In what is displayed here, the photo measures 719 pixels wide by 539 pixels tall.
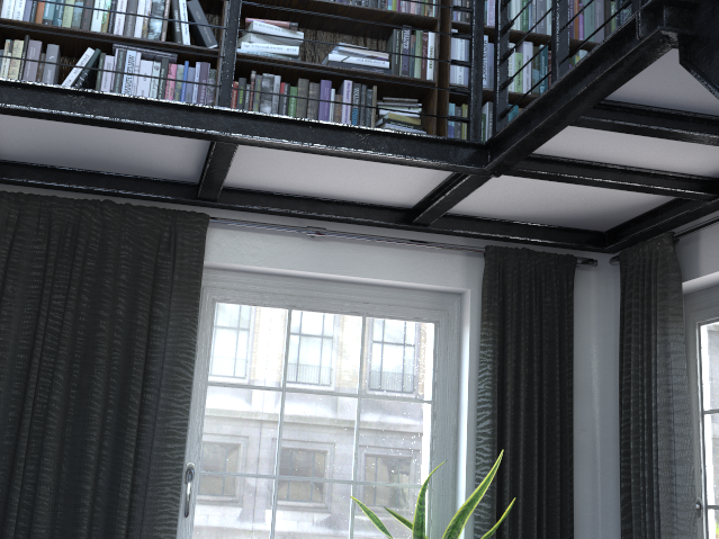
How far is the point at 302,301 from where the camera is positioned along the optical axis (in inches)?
165

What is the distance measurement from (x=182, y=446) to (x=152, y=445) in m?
0.14

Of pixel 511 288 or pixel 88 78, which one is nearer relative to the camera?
pixel 88 78

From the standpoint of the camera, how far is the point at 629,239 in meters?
4.14

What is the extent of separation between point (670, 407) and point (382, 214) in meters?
1.34

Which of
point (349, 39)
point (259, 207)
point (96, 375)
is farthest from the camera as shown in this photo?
point (349, 39)

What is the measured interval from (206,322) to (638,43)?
2309mm

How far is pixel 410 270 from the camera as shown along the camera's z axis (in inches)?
166

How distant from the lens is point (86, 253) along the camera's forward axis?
150 inches

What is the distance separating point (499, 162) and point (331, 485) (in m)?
1.60

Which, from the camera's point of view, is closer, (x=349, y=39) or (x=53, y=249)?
(x=53, y=249)

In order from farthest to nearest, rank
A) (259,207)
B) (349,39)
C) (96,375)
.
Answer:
(349,39) > (259,207) > (96,375)

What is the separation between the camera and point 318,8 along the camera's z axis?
13.4ft

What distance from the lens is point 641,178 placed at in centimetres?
348

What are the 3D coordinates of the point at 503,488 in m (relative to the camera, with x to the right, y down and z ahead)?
(0.56, 0.85, 3.99)

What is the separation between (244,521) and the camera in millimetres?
4013

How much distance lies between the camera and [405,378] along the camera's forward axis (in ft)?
14.0

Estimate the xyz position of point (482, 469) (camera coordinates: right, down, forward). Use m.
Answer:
(0.48, 0.79, 4.04)

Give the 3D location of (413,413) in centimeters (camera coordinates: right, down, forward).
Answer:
(22, 60, 425)

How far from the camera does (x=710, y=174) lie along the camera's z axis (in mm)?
3493

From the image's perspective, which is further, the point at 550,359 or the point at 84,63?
the point at 550,359

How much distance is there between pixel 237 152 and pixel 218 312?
0.84 meters

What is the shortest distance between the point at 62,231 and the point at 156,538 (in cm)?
119
